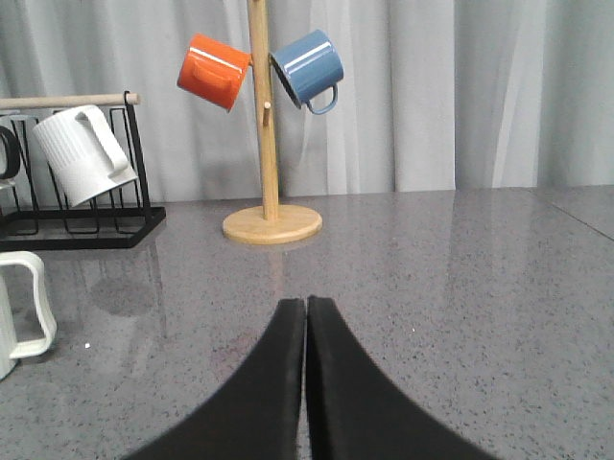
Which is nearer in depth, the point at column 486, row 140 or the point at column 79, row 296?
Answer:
the point at column 79, row 296
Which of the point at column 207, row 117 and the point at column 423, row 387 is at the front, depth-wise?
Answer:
the point at column 423, row 387
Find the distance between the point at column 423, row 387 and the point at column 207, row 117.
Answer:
22.7 inches
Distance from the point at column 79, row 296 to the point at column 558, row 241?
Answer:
20.6 inches
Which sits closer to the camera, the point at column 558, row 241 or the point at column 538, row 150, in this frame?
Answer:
the point at column 558, row 241
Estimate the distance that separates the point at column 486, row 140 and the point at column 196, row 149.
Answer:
18.4 inches
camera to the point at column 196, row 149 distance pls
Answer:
31.0 inches
